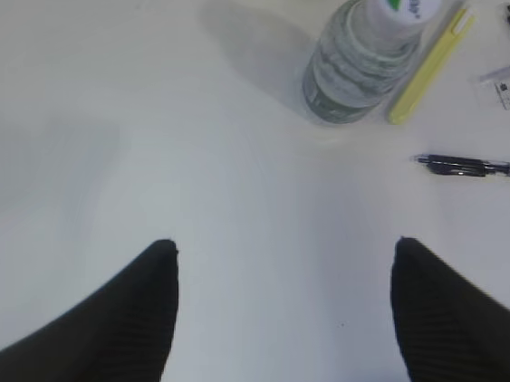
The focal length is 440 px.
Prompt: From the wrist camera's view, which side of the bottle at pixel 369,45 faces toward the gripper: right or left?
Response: Left.

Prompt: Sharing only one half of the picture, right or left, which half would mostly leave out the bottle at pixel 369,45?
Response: Left.

